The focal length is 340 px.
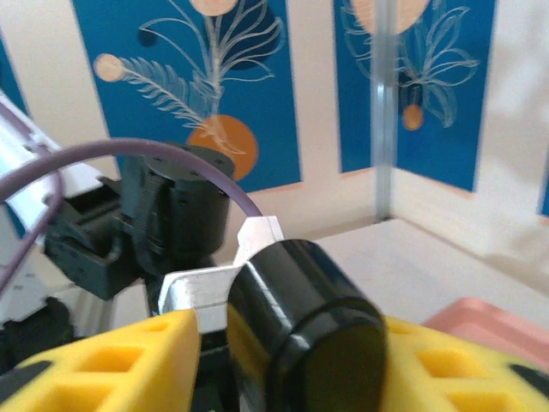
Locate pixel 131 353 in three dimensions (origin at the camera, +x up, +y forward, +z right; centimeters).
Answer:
(-3.1, 7.1, -3.0)

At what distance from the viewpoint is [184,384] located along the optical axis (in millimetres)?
81

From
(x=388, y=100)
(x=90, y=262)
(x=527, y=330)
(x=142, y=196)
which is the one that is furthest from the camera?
(x=388, y=100)

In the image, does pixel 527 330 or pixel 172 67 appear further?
pixel 172 67

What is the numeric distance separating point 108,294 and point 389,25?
823 mm

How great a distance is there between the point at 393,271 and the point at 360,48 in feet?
1.71

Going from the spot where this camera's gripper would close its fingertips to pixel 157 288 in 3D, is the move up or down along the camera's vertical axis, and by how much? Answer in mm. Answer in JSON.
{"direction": "down", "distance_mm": 21}

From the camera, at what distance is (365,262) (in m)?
0.71

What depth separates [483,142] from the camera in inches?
24.67

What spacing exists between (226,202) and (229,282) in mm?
88

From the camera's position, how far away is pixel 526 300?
545 millimetres

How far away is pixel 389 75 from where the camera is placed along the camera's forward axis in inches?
32.15

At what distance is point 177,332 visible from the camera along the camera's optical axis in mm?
77

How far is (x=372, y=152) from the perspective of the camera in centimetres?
89.6

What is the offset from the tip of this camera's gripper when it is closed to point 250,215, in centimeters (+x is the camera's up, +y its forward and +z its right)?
(2.9, 8.0, -1.3)

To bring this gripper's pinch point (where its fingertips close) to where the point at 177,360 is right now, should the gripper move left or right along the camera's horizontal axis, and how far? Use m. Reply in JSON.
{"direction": "left", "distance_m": 0.023}

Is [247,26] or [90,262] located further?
[247,26]

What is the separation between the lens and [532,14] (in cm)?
50.8

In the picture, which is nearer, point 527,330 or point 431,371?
point 431,371

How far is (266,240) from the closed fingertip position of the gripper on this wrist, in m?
0.07

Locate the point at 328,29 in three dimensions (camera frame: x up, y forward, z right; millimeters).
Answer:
(399, 758, 125)

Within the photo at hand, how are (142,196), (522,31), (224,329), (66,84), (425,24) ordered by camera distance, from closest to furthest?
(224,329) < (142,196) < (522,31) < (66,84) < (425,24)

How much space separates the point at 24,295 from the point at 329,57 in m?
0.73

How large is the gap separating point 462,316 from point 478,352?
0.52 m

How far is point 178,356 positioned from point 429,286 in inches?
24.61

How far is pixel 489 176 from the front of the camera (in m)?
0.63

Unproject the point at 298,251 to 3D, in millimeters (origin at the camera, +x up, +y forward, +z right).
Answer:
(-11, 81, 6)
